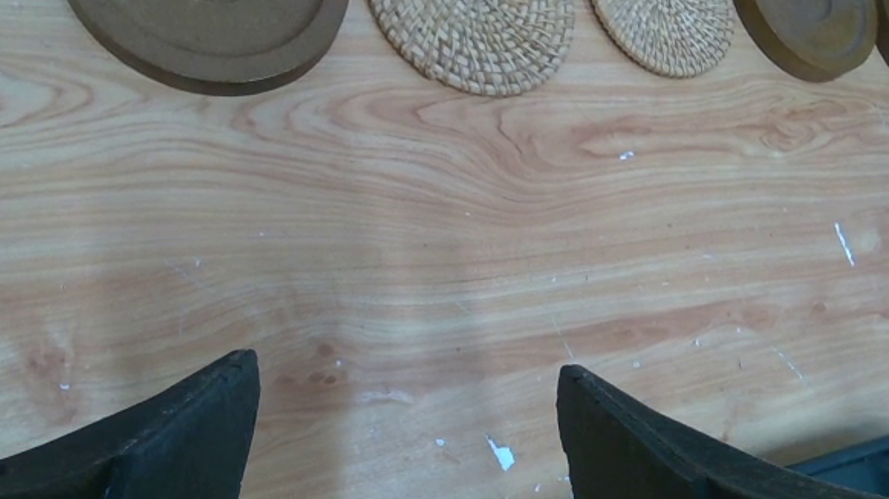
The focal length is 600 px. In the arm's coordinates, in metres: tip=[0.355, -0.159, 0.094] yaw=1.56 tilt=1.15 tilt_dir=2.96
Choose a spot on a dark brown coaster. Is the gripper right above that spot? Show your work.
Dark brown coaster: at (210, 8)
Where the gripper would land: (334, 395)
Offset right in the picture: about -0.059 m
Offset up in the picture: about 0.141 m
Picture right, in the arm's axes = (cos(yaw), sin(yaw)) = (cos(1.56), sin(1.56)) = (0.011, 1.000)
Picture up, in the arm's axes = (-sin(yaw), cos(yaw)) = (-1.000, 0.011)
Move = offset right * picture right + offset up * picture up = -0.059 * (0.011, 1.000) + 0.141 * (-1.000, 0.011) = (-0.142, -0.057) m
New position = tip + move = (0.355, -0.159) + (-0.142, -0.057) = (0.213, -0.216) m
Distance to move = sqrt((-0.142)^2 + (-0.057)^2) = 0.153 m
Lined up (within 0.02 m)? 0.153 >= 0.02, so no
